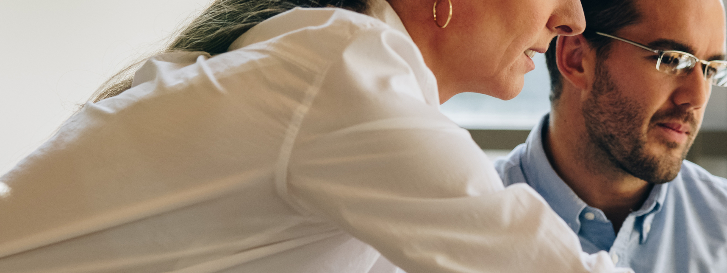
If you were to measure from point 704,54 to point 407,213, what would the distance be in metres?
1.00

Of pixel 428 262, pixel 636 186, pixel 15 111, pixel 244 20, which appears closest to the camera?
pixel 428 262

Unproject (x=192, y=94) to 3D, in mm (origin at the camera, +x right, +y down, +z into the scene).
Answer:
(-137, -34, 935)

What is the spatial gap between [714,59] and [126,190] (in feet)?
3.47

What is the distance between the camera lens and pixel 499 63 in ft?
3.83

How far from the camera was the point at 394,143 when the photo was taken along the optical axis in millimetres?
835

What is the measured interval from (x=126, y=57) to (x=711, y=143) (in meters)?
1.39

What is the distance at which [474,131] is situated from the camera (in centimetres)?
300

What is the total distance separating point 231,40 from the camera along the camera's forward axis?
1116mm

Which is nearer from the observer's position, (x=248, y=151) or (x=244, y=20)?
(x=248, y=151)

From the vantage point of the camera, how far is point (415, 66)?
0.93m

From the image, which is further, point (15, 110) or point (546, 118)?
point (15, 110)

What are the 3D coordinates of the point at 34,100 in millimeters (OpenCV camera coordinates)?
(-623, -67, 2246)

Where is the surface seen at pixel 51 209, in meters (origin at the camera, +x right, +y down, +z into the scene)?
(-0.26, 0.06, 0.98)

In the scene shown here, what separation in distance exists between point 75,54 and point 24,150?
21 centimetres

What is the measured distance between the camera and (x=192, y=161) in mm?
930

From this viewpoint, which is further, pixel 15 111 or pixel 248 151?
pixel 15 111

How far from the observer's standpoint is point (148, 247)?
0.97m

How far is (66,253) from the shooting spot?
980mm

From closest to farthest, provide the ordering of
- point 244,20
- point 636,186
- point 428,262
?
point 428,262 → point 244,20 → point 636,186

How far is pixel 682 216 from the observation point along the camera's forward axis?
1.70m

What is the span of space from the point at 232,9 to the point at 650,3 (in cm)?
77

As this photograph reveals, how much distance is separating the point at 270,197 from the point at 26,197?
0.22 metres
